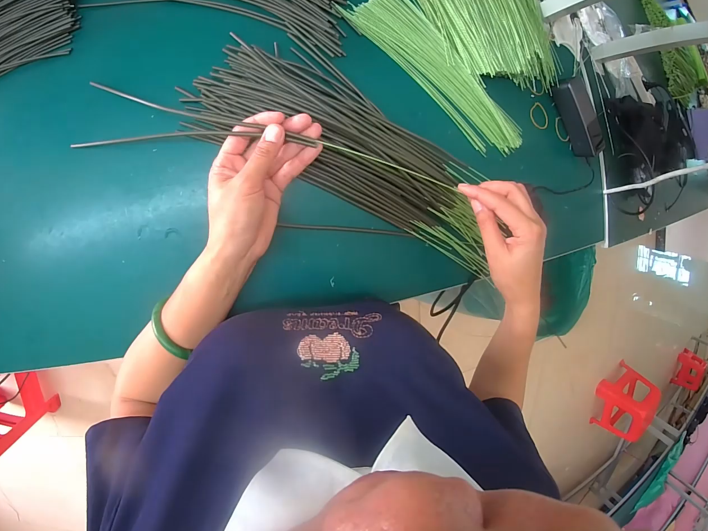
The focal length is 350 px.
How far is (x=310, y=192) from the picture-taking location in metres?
0.390

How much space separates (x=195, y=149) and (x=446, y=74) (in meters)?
0.334

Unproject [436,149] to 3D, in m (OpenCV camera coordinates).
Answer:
(0.103, -0.138, 0.396)

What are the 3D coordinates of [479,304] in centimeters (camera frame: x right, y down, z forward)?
(29.4, 8.9, 76.8)

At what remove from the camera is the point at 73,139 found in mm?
276

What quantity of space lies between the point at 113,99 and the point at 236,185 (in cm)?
20.4

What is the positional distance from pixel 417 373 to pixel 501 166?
1.081ft

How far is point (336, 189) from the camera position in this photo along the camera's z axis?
0.390 m

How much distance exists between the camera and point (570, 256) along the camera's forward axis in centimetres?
74.1

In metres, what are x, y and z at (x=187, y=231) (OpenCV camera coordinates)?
(-0.181, -0.038, 0.347)

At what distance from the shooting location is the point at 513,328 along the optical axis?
1.159 feet

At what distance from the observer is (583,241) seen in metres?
0.527

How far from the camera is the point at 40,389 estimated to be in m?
0.754

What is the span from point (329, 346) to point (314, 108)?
0.244 metres

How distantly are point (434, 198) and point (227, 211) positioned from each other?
238 millimetres

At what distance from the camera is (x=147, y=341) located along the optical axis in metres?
0.305

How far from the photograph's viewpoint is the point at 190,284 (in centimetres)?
29.6

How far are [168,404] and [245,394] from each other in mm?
64
